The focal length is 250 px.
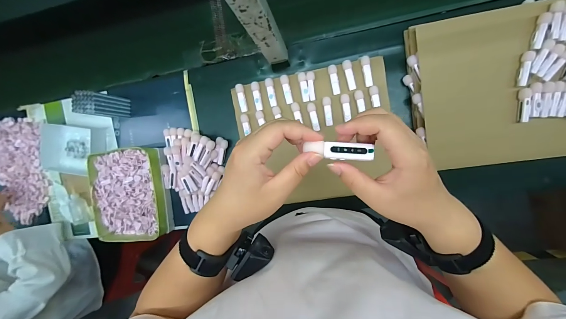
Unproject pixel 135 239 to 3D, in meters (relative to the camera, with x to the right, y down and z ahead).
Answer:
(-0.389, 0.210, 0.663)

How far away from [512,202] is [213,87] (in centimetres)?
135.2

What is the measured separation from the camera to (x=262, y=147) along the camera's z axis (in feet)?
0.712

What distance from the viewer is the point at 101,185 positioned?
0.643 meters

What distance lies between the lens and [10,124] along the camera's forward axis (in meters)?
0.720

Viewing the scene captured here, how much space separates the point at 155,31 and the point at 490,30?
2.803 feet

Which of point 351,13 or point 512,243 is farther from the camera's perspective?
point 512,243

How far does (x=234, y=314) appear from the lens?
0.728ft

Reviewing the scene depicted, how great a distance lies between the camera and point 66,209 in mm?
723

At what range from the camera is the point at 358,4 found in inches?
27.45

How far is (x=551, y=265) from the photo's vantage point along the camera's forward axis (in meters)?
1.211

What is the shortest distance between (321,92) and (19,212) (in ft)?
3.145

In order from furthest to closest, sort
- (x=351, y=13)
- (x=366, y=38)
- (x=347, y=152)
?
(x=351, y=13) > (x=366, y=38) > (x=347, y=152)

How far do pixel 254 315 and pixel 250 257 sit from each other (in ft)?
0.232

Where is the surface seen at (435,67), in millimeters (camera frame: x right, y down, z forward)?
(372, -223, 612)

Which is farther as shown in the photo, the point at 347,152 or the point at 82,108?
the point at 82,108

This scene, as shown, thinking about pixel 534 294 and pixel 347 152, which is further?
pixel 534 294

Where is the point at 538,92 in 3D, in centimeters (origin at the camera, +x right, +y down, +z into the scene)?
(48.4, -12.8, 47.7)

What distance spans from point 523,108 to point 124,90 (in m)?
0.914

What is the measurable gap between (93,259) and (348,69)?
3.538 ft

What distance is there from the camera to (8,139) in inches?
27.64

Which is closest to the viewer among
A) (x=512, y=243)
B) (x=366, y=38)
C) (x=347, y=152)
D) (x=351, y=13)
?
(x=347, y=152)

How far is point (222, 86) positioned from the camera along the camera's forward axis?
2.122 ft
